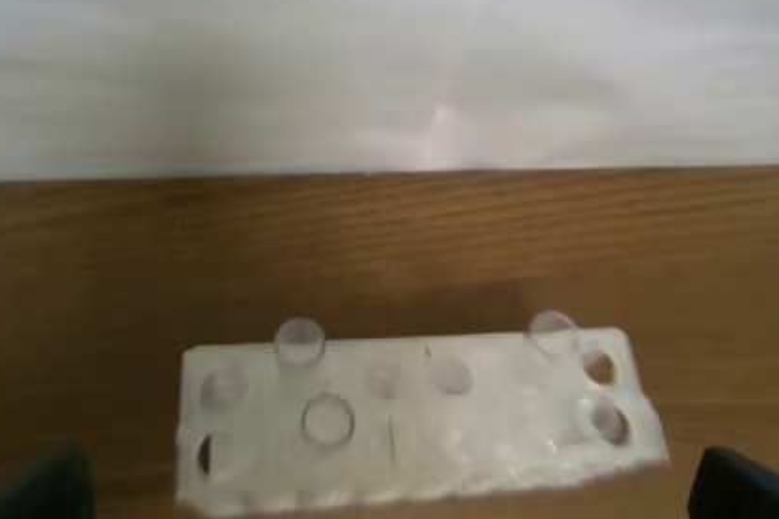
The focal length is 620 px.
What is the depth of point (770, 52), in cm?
33.6
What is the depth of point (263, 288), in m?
0.34
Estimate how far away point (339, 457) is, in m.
0.23
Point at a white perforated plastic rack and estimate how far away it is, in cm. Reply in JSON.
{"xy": [339, 422], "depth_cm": 23.2}
